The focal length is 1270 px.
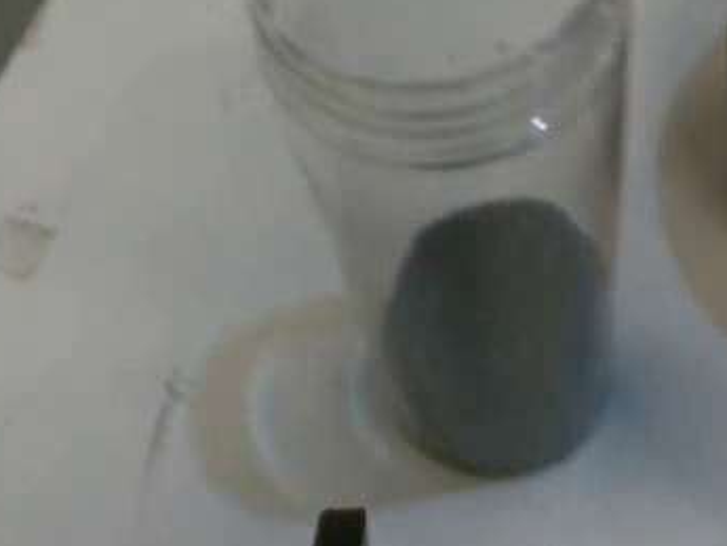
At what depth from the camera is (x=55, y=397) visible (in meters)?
0.38

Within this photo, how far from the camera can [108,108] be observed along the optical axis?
1.399ft

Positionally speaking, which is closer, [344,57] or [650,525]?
[344,57]

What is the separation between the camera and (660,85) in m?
0.40

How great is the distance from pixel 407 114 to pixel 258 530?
0.19 metres

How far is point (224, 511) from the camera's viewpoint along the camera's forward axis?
355 mm

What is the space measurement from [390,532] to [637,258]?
0.11 m

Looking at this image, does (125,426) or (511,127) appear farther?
(125,426)

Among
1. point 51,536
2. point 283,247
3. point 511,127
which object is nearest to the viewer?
point 511,127

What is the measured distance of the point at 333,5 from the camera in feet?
0.75

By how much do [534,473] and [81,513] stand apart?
128 millimetres

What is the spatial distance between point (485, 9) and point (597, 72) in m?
0.04

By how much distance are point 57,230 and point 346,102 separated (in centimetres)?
22.9

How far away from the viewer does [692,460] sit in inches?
13.47

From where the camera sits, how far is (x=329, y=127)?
0.679ft

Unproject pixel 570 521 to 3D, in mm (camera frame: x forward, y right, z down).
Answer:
(340, 56, 67)

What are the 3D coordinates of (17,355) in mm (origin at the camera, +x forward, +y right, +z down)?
(388, -104, 25)

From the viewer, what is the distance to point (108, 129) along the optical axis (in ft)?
1.39

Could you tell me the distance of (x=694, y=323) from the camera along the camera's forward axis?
0.36 meters

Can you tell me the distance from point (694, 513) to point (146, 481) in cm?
15.2

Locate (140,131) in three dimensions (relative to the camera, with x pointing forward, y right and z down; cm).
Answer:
(42.0, -7.2, -4.6)

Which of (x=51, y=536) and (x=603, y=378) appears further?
(x=51, y=536)

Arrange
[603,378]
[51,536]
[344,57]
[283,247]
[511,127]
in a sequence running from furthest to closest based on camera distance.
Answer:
[283,247]
[51,536]
[603,378]
[344,57]
[511,127]
